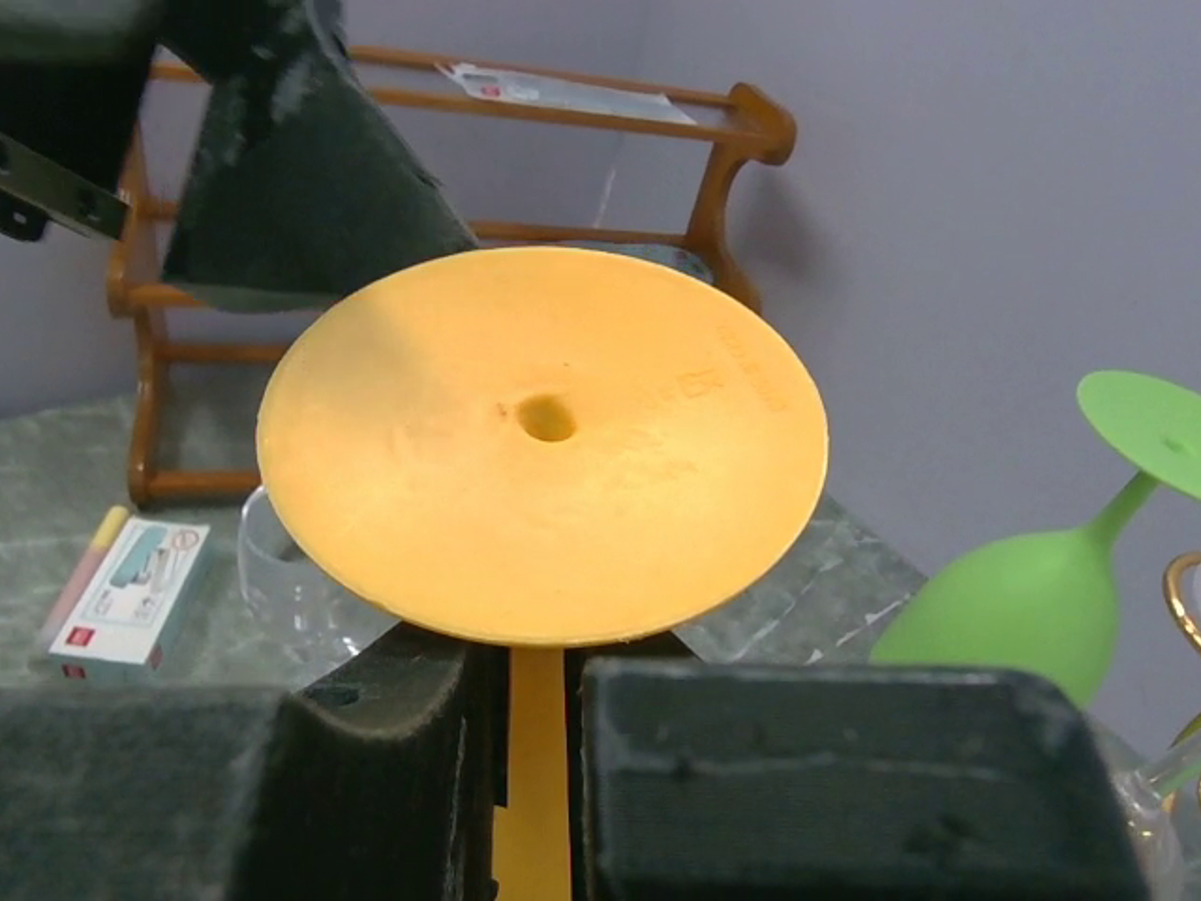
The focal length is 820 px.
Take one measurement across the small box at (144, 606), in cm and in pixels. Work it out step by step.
Real size ≈ 6.4 cm
Endpoints: (94, 576), (179, 628)
Size in pixels = √((179 − 94)² + (628 − 576)²) = 100 px
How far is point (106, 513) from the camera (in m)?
0.59
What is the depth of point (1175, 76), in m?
0.49
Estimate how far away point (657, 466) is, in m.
0.10
